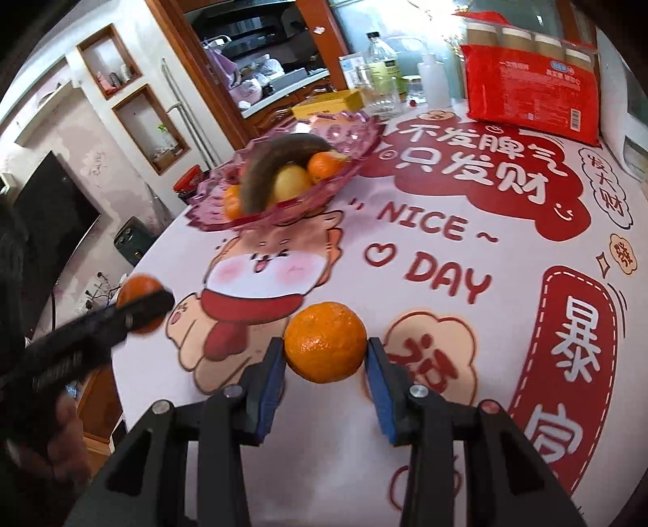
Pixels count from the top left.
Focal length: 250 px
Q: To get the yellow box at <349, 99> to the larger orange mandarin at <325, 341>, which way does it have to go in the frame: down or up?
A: down
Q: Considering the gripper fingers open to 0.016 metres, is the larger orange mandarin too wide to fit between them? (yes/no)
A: Yes
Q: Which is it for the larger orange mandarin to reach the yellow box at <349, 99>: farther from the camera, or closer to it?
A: farther
